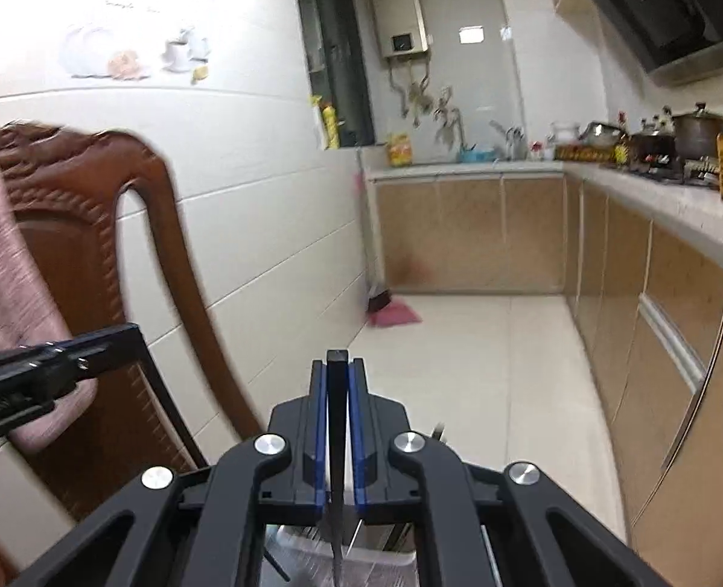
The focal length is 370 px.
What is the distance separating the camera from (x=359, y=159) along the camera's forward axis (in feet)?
6.30

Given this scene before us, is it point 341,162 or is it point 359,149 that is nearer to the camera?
point 341,162

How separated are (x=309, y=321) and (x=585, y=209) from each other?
129.7 centimetres

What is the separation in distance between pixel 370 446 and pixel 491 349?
1.70 metres

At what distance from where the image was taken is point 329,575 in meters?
0.34

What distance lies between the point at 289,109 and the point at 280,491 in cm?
146.3

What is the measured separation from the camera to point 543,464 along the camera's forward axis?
3.188ft

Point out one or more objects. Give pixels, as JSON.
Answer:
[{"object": "white slotted plastic utensil basket", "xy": [345, 565]}]

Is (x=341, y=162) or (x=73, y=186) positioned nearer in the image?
(x=73, y=186)

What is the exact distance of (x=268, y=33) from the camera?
1.12m

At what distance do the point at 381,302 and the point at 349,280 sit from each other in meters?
0.29

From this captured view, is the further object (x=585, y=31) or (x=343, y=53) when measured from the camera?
(x=343, y=53)

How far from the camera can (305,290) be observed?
145.2 cm

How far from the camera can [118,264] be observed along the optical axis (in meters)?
0.33

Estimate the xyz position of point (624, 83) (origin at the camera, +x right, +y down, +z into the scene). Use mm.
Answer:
(1497, -1139, 1440)

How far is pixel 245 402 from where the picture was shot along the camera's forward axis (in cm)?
46.1

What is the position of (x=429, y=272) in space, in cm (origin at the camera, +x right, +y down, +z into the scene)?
(42.5, -12.9, 228.6)

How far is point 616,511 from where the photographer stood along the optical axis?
71.6 cm
